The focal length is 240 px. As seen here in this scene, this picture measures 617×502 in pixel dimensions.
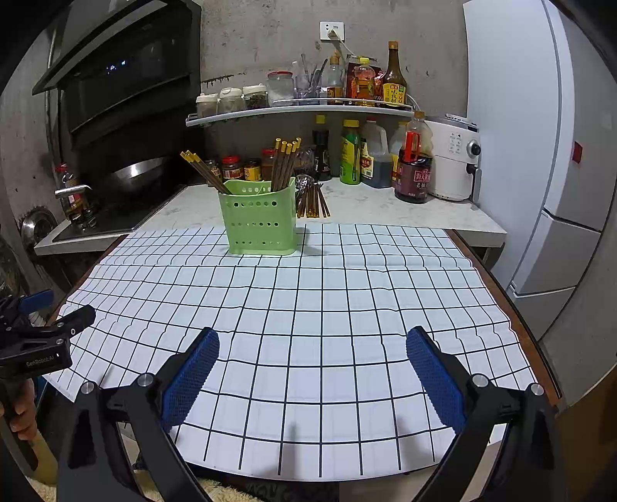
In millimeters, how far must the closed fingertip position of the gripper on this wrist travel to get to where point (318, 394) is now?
157

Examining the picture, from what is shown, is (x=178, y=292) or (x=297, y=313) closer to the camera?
(x=297, y=313)

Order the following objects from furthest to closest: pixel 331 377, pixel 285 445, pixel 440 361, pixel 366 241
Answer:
pixel 366 241 → pixel 331 377 → pixel 285 445 → pixel 440 361

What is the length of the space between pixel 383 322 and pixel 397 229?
30.3cm

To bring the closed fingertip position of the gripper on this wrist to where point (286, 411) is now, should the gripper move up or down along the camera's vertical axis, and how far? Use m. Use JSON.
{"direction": "down", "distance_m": 0.124}

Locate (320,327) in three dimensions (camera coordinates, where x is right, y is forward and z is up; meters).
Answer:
(0.012, 0.319, -0.087)

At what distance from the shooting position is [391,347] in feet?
0.930

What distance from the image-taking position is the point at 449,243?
0.502 m

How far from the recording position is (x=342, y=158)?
2.657 ft

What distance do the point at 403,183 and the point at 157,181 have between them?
0.889 m

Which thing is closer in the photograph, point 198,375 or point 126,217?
point 198,375

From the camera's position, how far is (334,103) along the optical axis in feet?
2.176

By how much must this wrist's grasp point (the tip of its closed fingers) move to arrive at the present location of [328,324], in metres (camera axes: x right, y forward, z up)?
(0.022, 0.194, -0.048)

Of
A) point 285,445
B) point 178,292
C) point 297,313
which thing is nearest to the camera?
point 285,445

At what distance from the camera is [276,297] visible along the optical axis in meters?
0.370

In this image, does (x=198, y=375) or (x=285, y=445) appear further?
(x=285, y=445)

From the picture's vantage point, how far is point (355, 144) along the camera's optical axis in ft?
2.448

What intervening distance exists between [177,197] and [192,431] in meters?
0.878

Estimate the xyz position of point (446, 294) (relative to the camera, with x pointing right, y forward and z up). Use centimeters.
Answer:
(23.3, 36.2, -5.4)

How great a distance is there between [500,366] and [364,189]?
0.702m

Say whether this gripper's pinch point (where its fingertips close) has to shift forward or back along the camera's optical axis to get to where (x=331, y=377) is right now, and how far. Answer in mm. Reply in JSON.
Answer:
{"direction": "forward", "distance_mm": 127}

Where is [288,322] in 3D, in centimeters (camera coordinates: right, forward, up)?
(-3.3, 32.9, -8.3)

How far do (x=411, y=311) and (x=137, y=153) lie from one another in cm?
121.7

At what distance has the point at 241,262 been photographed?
44.5 cm

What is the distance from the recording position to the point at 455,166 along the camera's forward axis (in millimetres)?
641

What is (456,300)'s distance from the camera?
351 millimetres

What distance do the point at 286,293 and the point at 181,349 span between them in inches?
7.34
